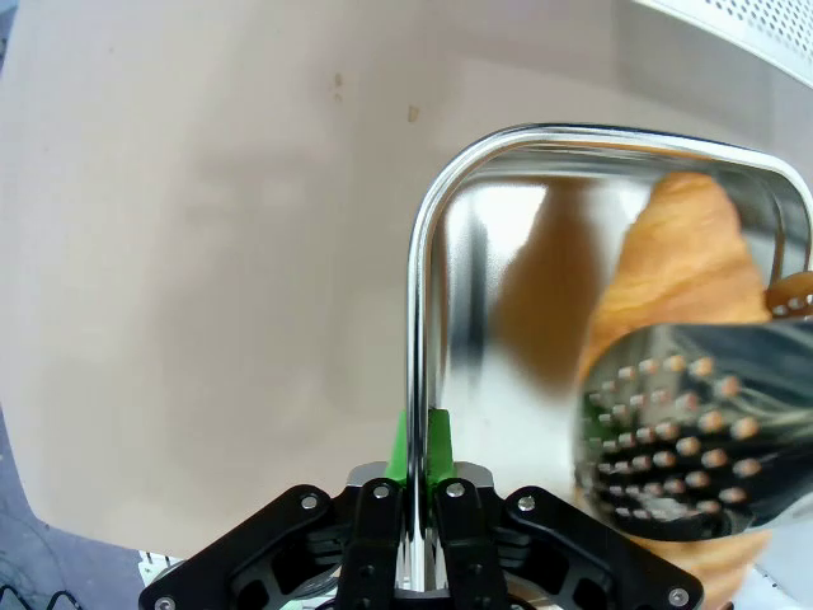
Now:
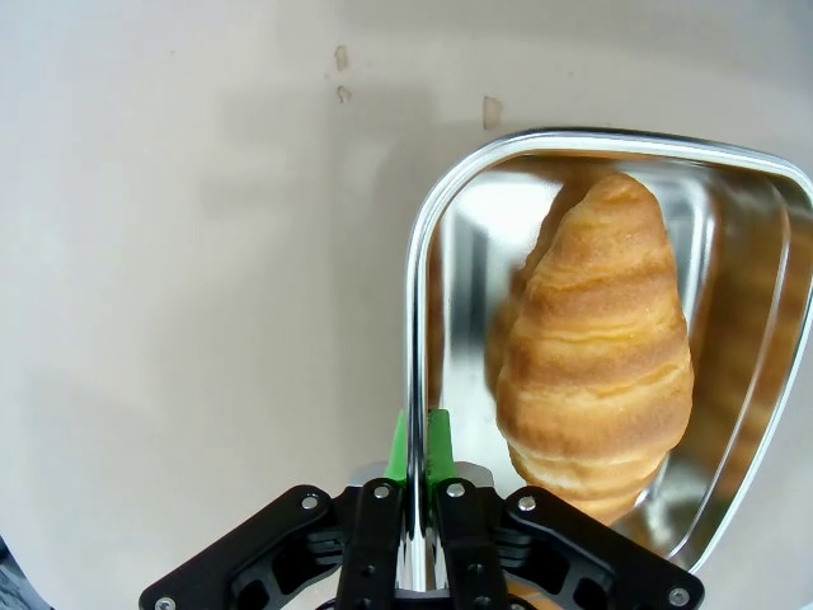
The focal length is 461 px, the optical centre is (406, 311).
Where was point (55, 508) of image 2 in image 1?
[81, 379]
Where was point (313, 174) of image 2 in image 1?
[313, 138]
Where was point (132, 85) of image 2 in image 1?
[214, 81]
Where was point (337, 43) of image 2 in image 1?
[334, 72]
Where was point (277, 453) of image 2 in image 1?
[273, 303]
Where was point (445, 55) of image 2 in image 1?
[384, 83]
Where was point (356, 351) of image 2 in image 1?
[328, 234]
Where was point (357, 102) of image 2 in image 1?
[339, 103]
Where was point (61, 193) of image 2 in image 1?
[155, 137]
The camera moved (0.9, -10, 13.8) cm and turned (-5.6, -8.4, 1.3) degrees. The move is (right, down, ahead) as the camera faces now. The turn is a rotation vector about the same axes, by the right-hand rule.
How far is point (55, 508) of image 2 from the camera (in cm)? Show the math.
Match in image 1: (81, 379)
Lens distortion: too large to triangulate
Estimated depth ~ 22.1 cm
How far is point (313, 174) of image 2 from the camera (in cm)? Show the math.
Match in image 1: (313, 138)
Lens distortion: too large to triangulate
Estimated depth ~ 16.0 cm
